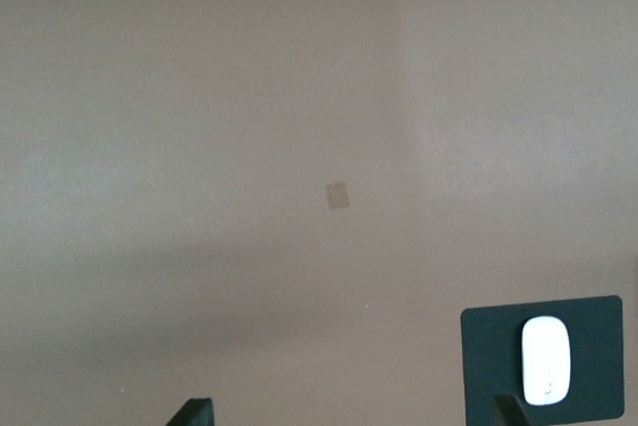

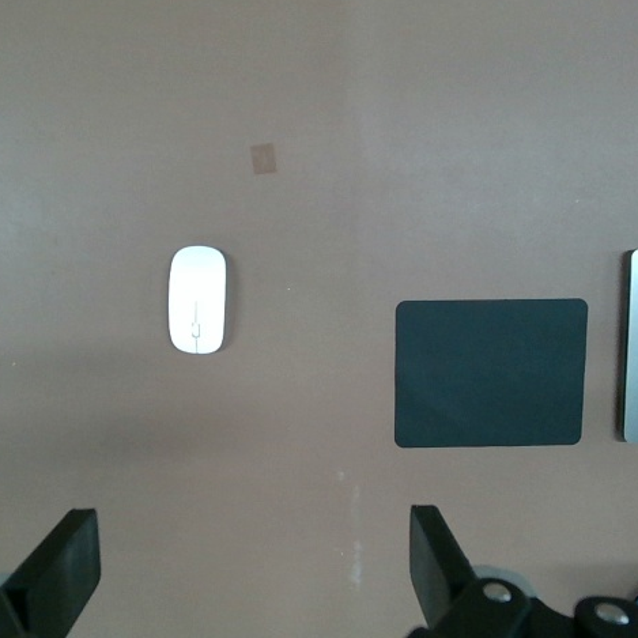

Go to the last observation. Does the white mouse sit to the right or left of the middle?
left
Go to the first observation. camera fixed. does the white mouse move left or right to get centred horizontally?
left
